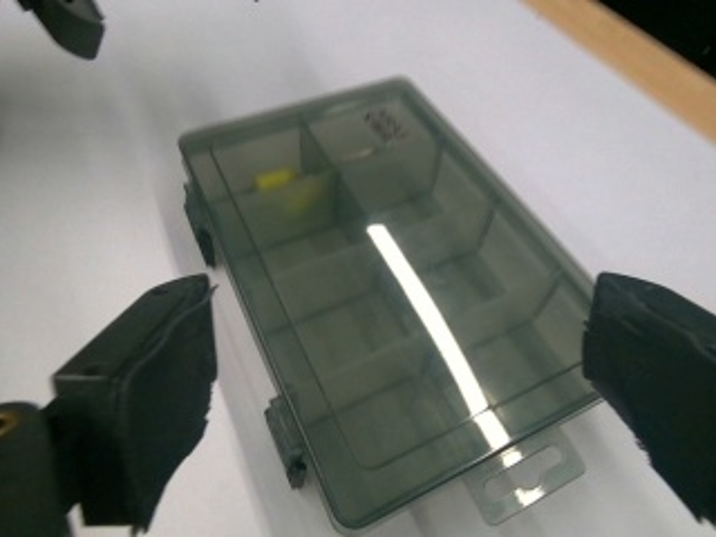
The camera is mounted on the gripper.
- depth of pixel 200,106 relative to pixel 455,385, how much more
No need to be exact.
- I'd say 5 in.
- closer to camera: pixel 240,361 or pixel 90,437?
- Pixel 90,437 is nearer the lens.
- How far off is pixel 441,267 from whoever took this picture? No need to be exact.
- Approximately 10 in.
